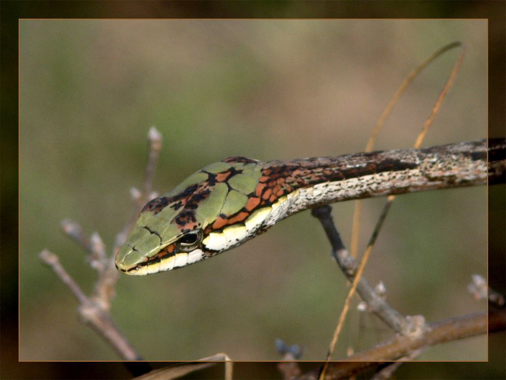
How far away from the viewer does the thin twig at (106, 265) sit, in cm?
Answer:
about 12.7 cm
